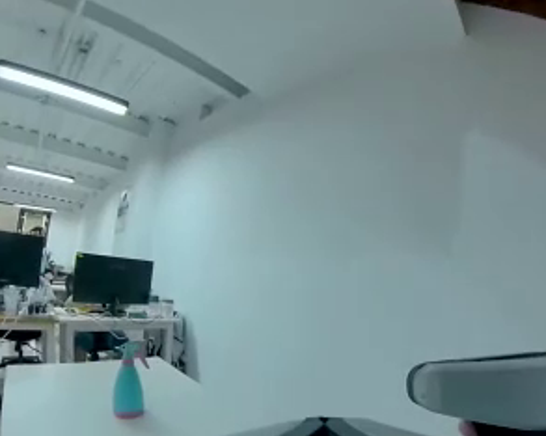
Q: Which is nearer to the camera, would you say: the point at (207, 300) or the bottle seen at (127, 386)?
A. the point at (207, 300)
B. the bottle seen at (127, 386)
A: B
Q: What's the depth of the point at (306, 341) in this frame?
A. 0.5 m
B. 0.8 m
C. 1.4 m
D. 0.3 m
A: C
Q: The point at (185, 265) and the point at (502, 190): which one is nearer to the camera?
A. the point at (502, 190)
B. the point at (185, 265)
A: A
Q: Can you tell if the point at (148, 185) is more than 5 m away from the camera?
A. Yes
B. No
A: B
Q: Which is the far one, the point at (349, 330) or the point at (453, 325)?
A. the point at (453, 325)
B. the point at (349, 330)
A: B
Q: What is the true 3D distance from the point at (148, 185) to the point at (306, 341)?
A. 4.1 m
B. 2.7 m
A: B
